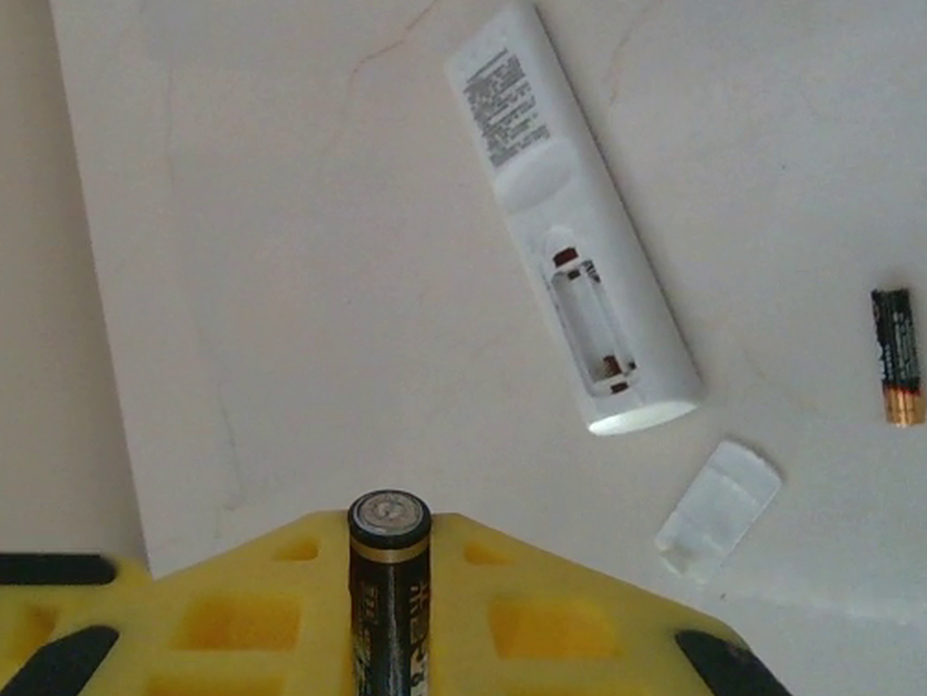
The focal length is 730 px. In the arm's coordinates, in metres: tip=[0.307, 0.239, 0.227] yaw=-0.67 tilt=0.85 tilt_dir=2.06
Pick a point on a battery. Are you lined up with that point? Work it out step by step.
Battery: pixel (389, 622)
Going straight down, the gripper lands at: (858, 323)
Offset right in the image ≈ 0.006 m (as if seen from straight overhead; perspective puts the point's pixel left of the landing spot)
Offset up in the image ≈ -0.004 m
Image right, in the arm's axes = (cos(yaw), sin(yaw)) = (cos(-0.67), sin(-0.67)) = (0.784, -0.621)
Image up, in the arm's axes = (-sin(yaw), cos(yaw)) = (0.621, 0.784)
Move = offset right × image right + offset up × image up = 0.006 × (0.784, -0.621) + (-0.004) × (0.621, 0.784) = (0.002, -0.007) m
Target = tip + move = (0.307, 0.239) + (0.002, -0.007) = (0.309, 0.232) m
Distance to move = √(0.002² + (-0.007)²) = 0.007 m
Lined up (within 0.02 m)? 0.007 < 0.02, so yes
